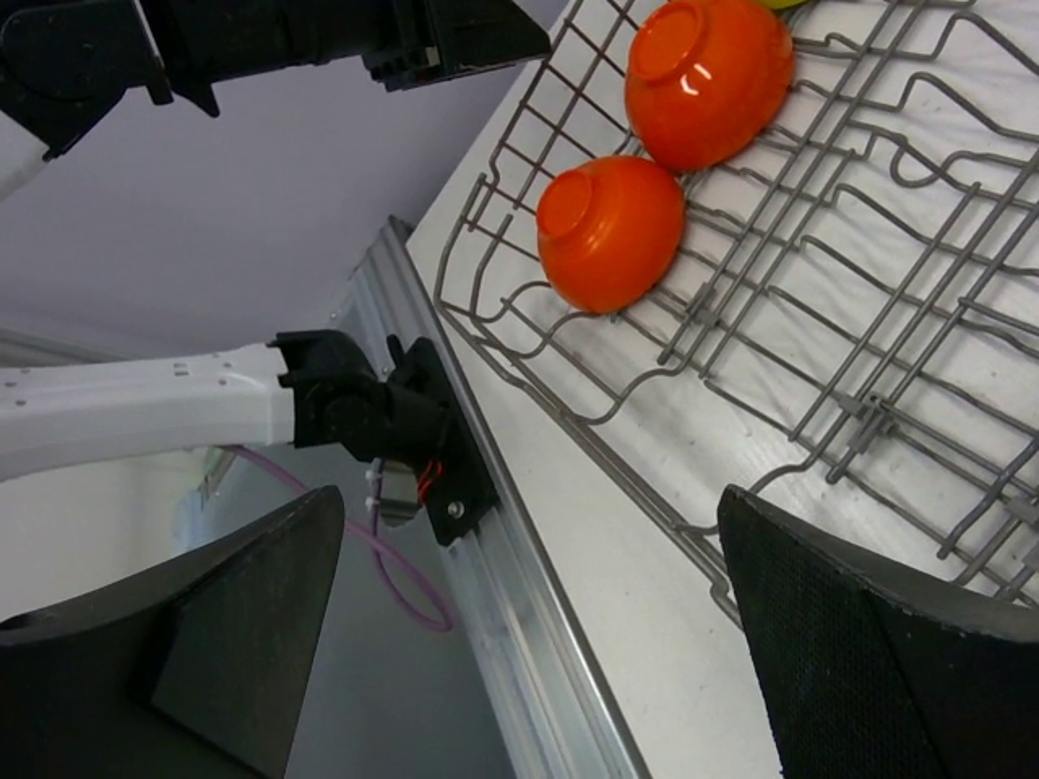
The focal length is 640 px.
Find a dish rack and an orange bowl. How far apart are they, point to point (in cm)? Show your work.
Dish rack: at (832, 356), depth ≈ 33.3 cm
Orange bowl: at (708, 60), depth ≈ 36.5 cm
Difference across the image ≈ 18.1 cm
Depth difference = 36.5 − 33.3 = 3.2 cm
Straight-line distance = √(difference across the image² + depth difference²) = √(18.1² + 3.2²) = 18.4 cm
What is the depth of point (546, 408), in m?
0.465
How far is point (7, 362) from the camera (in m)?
0.627
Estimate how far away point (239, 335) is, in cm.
75.6
